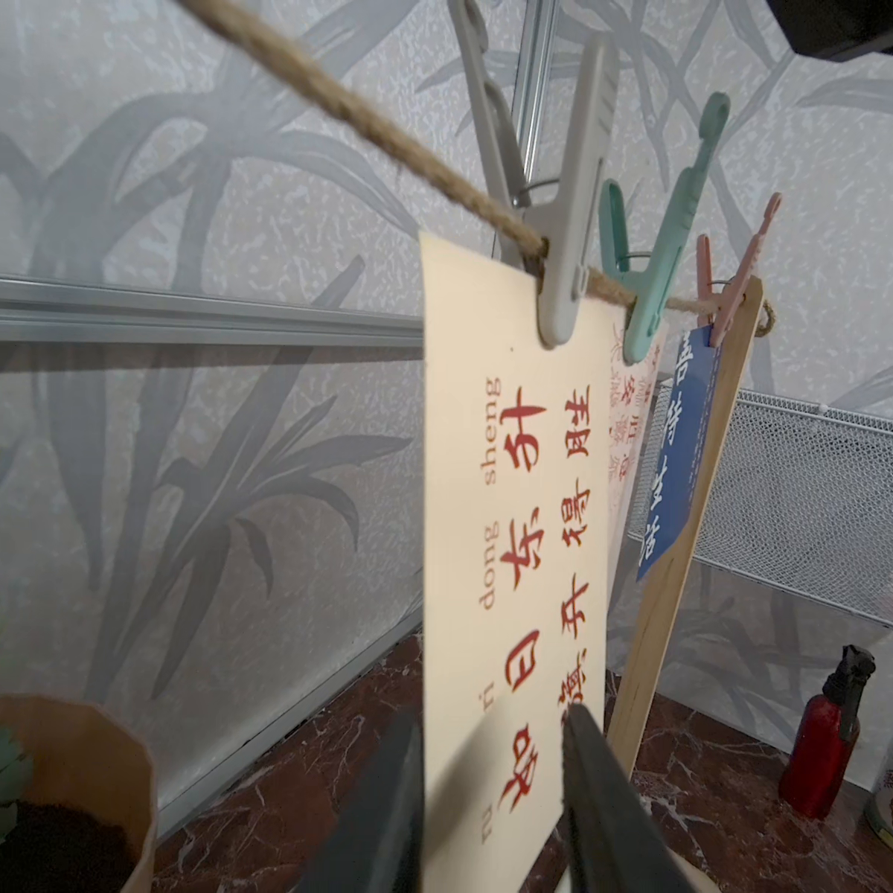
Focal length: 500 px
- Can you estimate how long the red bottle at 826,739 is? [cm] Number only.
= 18.2
